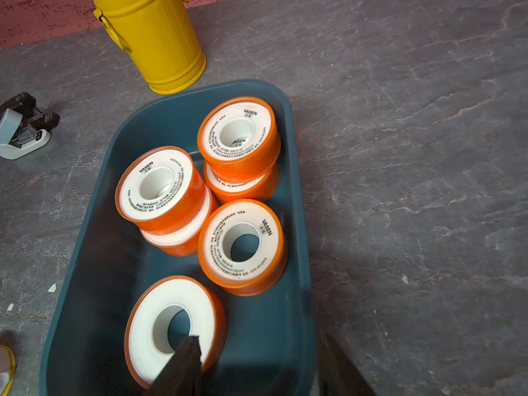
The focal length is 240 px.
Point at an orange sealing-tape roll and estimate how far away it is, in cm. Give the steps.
Position in the image: (229, 123)
Endpoints: (226, 101), (252, 179)
Apparent size = √((252 − 226)² + (179 − 101)²) = 82 px
True size ≈ 7.6 cm
Distance = focal length × true size ÷ apparent size = 240 × 7.6 ÷ 82 = 22.2 cm
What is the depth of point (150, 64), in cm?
30.8
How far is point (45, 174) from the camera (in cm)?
32.9
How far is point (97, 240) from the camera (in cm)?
18.8
